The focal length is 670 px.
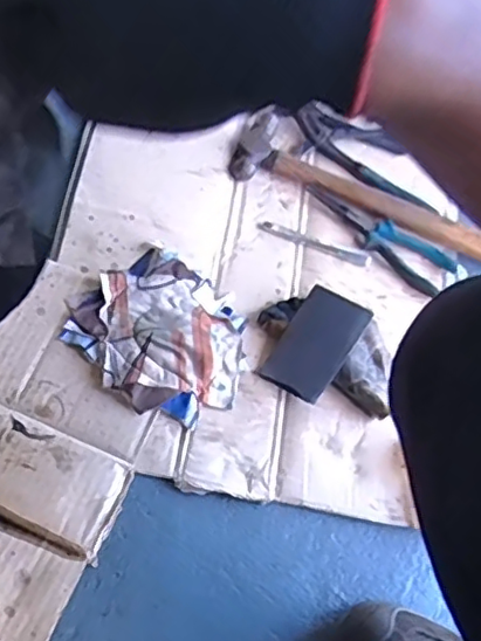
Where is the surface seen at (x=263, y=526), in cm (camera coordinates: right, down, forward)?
(2.5, 20.3, 64.5)

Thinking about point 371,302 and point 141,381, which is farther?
point 371,302

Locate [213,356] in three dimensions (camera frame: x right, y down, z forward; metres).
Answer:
(-0.028, 0.038, 0.699)

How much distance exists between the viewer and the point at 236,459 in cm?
66.5

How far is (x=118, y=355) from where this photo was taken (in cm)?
66.6

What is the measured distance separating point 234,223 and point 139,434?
0.950 feet

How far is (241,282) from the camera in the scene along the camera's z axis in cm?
80.1

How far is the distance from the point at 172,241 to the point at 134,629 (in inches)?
16.57

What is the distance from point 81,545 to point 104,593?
5.0 cm

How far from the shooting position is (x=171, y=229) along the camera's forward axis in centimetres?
78.4

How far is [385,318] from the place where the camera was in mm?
813

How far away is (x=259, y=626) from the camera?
1.981ft

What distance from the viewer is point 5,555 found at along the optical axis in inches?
21.62

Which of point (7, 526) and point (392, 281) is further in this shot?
point (392, 281)

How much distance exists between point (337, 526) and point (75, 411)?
28.7 cm

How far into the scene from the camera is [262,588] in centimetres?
61.9

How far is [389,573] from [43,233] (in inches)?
20.46

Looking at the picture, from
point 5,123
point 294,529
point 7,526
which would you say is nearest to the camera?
point 5,123

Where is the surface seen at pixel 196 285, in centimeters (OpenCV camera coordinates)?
(-5.0, -3.4, 74.6)

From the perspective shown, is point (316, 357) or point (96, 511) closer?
point (96, 511)

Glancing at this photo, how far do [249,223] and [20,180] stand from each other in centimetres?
52.7

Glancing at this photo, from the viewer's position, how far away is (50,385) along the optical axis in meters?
0.631

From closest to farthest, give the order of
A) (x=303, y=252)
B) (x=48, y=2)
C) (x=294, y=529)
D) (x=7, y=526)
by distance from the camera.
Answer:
(x=48, y=2) < (x=7, y=526) < (x=294, y=529) < (x=303, y=252)
